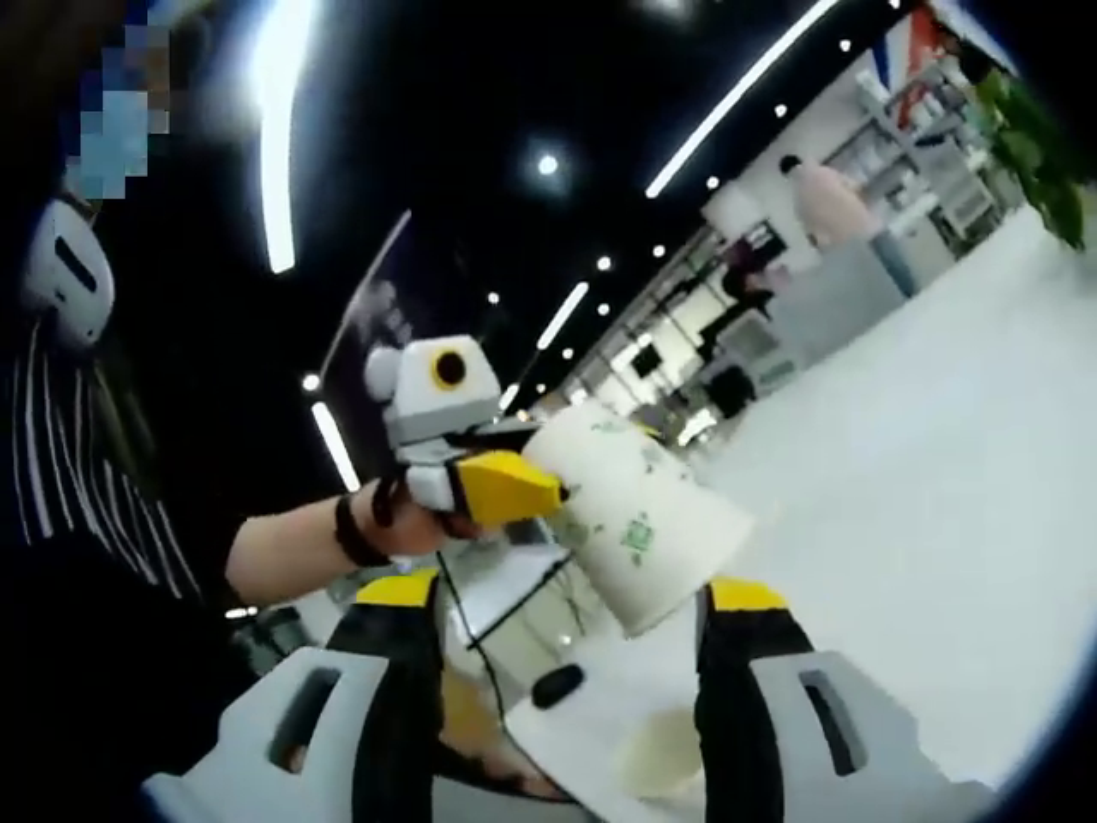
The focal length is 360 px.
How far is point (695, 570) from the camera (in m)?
0.109
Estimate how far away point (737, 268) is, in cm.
254.7
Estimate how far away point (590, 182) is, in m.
3.031
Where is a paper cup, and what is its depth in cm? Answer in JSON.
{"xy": [648, 535], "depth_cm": 11.8}
